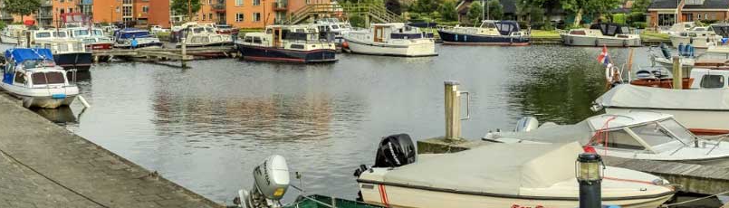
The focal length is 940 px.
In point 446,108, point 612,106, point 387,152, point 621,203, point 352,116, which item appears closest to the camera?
point 621,203

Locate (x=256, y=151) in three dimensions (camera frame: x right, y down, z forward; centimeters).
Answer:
(-326, 144, 2853)

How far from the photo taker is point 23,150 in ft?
72.5

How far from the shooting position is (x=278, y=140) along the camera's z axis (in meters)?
30.9

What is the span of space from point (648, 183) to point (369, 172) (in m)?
5.34

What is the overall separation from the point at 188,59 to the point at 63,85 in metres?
35.8

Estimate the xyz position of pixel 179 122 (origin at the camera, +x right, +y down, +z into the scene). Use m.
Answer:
(-7.07, 0.71, 36.08)

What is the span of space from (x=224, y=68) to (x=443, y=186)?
51.4 m

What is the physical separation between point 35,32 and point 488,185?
6569 cm

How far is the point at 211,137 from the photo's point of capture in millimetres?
31781

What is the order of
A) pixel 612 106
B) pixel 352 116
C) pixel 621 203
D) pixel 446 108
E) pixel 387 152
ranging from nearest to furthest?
pixel 621 203 → pixel 387 152 → pixel 446 108 → pixel 612 106 → pixel 352 116

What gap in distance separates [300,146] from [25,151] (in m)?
9.57

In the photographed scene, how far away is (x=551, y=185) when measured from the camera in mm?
16725

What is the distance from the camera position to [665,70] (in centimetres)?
4396

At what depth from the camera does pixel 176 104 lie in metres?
42.7

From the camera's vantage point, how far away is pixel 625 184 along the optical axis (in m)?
17.1

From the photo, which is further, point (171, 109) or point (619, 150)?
point (171, 109)

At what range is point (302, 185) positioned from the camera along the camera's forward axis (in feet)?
76.0

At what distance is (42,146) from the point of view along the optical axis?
22.7 m

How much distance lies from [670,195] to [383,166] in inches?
233

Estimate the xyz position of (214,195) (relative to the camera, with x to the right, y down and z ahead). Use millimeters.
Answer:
(-3536, 2159, 22201)

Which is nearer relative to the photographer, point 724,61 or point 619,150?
point 619,150
